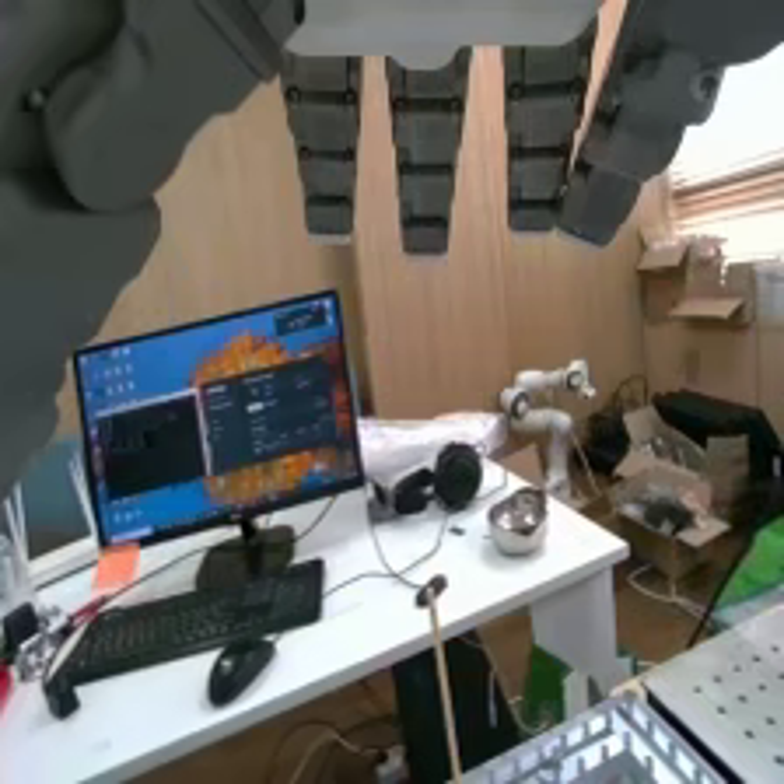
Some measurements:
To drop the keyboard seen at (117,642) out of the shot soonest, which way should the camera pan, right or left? right
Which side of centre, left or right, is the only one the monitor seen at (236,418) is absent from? right
